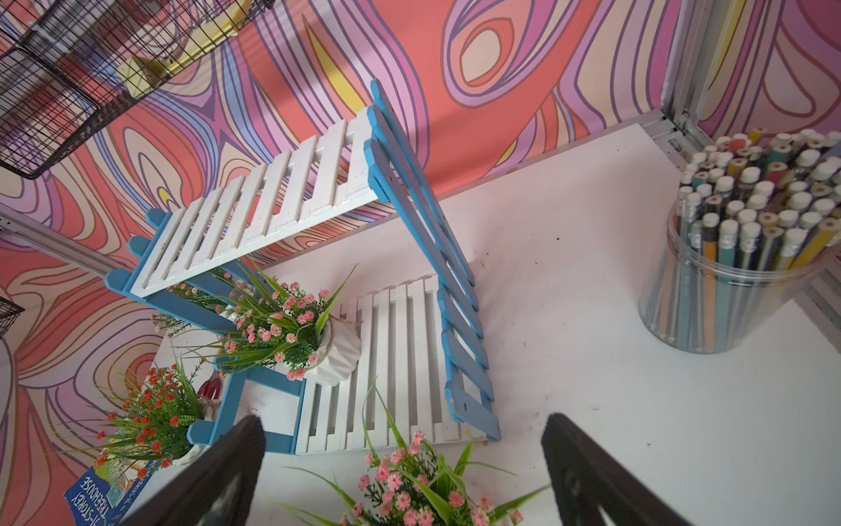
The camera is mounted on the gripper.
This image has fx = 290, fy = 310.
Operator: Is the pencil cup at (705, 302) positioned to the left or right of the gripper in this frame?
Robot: right
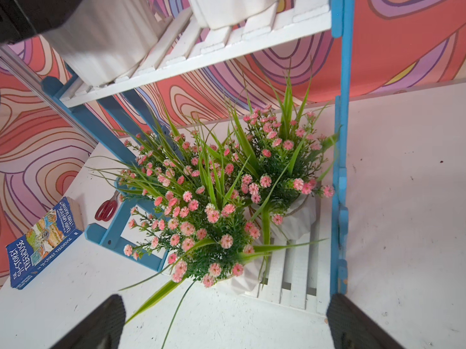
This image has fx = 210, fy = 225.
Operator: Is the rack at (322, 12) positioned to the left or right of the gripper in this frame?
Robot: right
